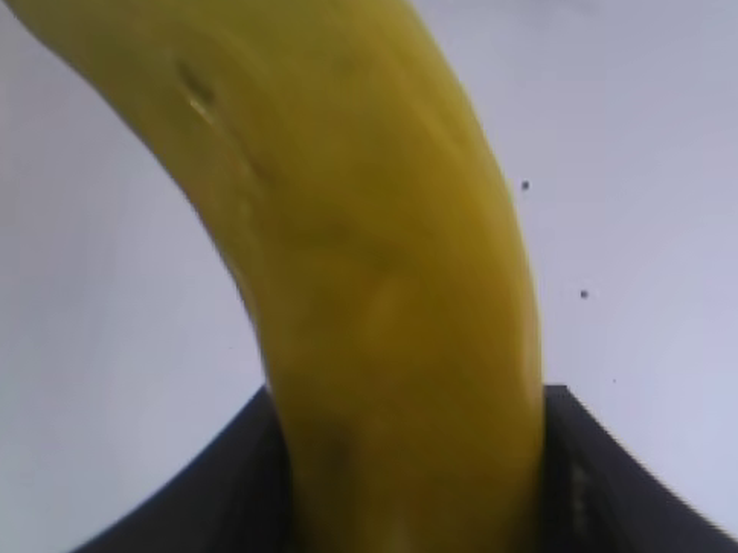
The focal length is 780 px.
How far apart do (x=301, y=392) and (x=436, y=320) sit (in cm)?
1.8

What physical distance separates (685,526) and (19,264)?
30.0 centimetres

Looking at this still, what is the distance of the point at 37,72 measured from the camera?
1.006ft

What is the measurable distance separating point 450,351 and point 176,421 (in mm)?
261

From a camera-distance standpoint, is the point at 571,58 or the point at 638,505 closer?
the point at 638,505

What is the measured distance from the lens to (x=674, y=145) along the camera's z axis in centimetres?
26.8

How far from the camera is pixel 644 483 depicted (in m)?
0.089

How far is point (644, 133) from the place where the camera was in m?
0.269

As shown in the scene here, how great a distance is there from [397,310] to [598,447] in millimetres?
34

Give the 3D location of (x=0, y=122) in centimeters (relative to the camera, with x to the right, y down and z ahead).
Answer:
(-14.3, -6.0, 31.3)

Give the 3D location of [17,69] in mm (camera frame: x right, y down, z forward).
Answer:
(-135, -80, 308)

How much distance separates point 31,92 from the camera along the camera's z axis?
0.309 meters

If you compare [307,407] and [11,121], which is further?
[11,121]

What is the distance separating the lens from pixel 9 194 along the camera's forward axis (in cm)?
31.9

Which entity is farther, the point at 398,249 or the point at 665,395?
the point at 665,395

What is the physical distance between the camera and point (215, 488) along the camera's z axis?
3.48 inches

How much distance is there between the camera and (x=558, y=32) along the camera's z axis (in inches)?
10.54

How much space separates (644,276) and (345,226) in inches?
8.76

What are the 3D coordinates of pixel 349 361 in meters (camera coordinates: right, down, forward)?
(-0.002, 0.009, 0.085)

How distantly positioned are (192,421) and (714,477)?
20.2cm

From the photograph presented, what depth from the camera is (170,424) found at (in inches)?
12.83
